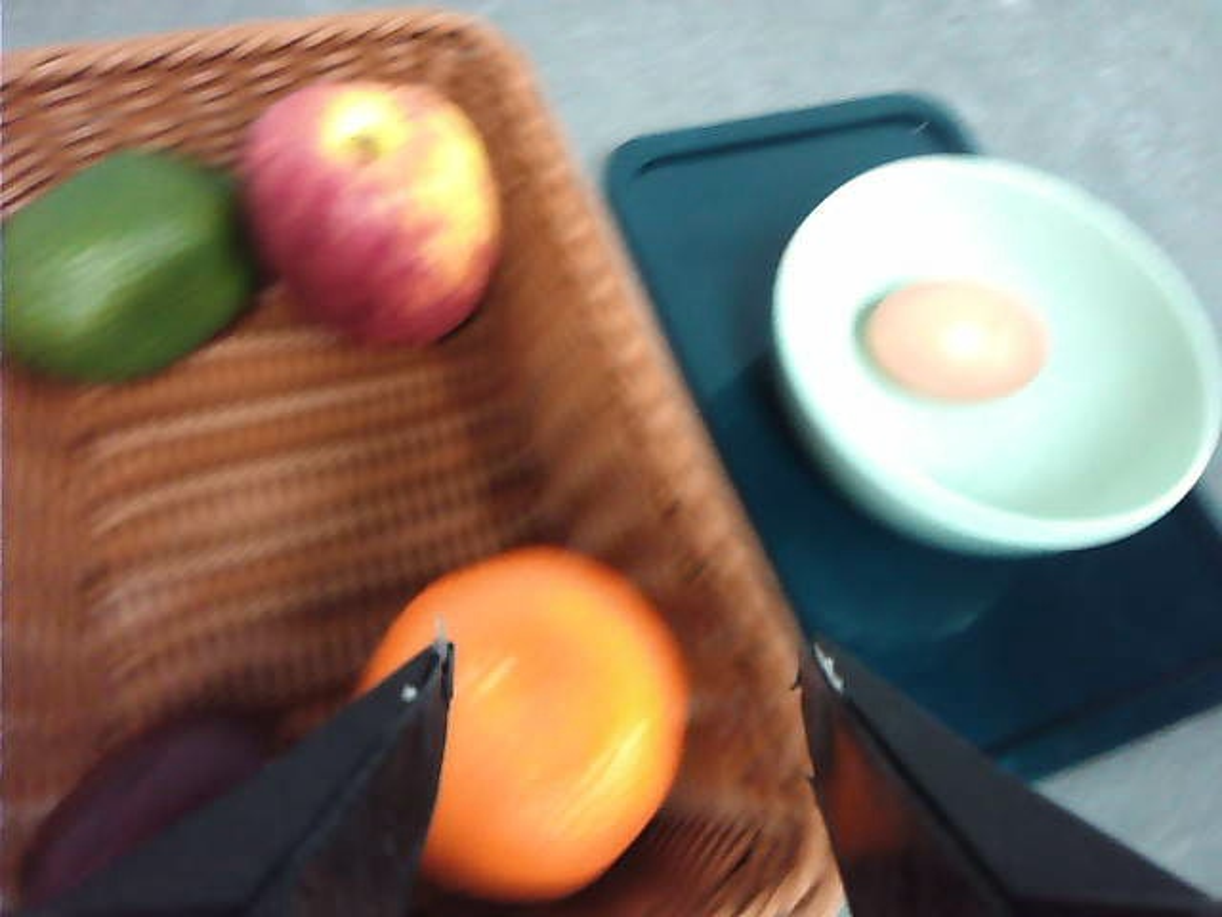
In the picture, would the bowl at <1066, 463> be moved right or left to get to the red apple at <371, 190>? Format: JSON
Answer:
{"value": "left"}
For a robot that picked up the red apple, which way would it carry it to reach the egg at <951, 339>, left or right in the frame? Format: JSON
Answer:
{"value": "right"}
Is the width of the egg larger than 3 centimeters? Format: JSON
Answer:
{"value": true}
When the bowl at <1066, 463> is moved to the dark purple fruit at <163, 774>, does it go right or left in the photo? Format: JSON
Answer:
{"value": "left"}
